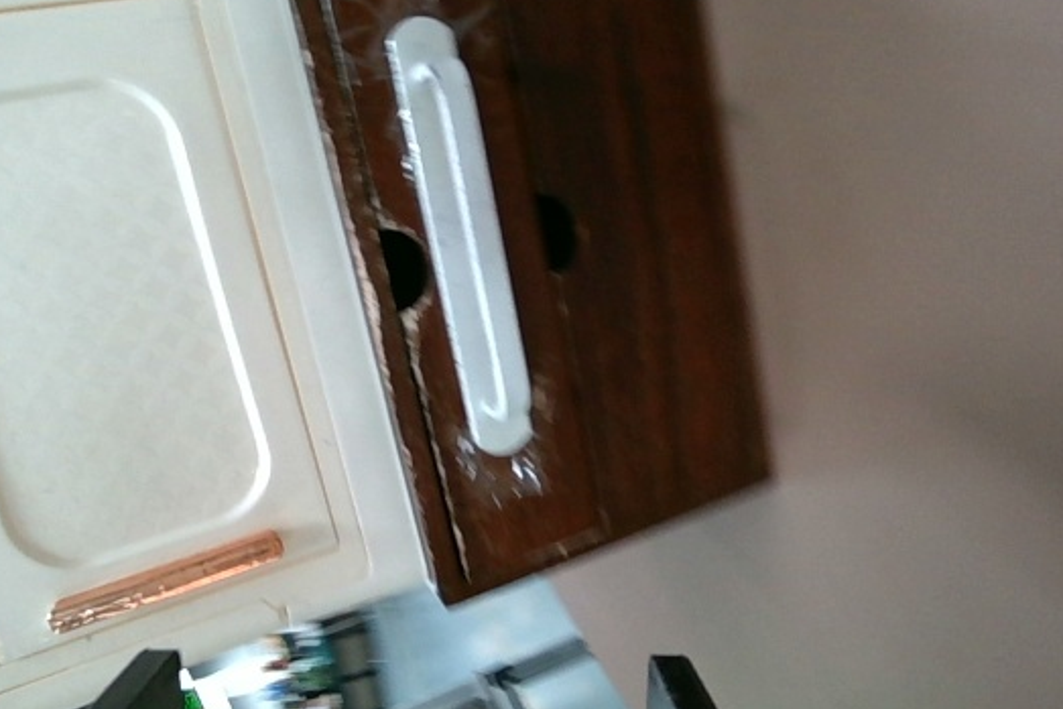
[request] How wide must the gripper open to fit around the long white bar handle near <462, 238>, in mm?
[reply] About 34 mm
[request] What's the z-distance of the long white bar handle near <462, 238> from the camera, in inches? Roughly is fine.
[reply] About 15 in
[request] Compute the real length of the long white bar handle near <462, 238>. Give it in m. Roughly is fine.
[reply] About 0.21 m
